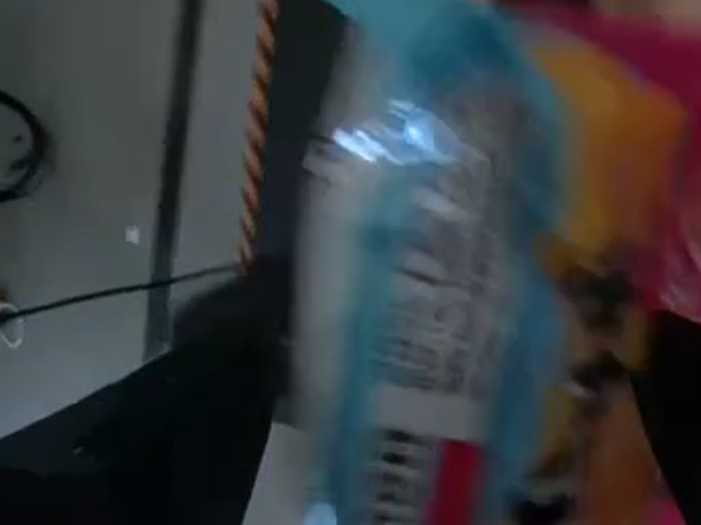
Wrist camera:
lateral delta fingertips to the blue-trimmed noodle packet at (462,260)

Left by 0.3 centimetres.

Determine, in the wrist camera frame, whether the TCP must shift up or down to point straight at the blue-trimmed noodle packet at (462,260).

Up.

